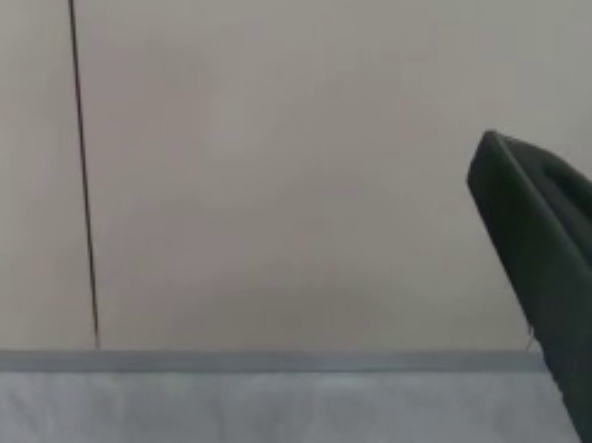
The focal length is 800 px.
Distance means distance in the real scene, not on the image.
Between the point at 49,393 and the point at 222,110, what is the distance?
0.413 metres

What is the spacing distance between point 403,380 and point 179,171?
413 mm

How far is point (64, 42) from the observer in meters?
0.494

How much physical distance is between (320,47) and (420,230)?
0.674ft

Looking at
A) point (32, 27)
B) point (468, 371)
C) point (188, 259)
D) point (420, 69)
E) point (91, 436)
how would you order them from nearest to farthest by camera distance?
point (32, 27) < point (420, 69) < point (188, 259) < point (91, 436) < point (468, 371)

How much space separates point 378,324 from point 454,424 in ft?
0.557

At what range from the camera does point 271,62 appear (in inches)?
20.95

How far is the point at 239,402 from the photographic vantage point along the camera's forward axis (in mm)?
839

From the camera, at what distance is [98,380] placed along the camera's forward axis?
0.828 m

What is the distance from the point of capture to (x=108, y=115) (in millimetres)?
542

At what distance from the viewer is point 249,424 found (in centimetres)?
82.2

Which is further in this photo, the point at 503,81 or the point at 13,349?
the point at 13,349

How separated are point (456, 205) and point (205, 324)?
0.791 feet

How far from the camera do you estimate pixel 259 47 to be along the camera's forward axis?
522 millimetres

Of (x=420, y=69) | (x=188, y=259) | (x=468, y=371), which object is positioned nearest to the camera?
(x=420, y=69)

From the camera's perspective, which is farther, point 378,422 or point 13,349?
point 378,422

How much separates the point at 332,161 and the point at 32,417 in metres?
0.421

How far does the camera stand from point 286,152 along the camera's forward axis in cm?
59.4

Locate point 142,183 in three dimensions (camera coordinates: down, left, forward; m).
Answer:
(-0.029, 0.117, 0.593)

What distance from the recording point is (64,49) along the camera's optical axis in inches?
19.55

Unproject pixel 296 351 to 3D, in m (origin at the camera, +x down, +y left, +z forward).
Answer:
(0.124, 0.004, 0.780)

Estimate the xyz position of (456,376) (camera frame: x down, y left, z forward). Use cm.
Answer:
(16.4, -16.4, 90.7)
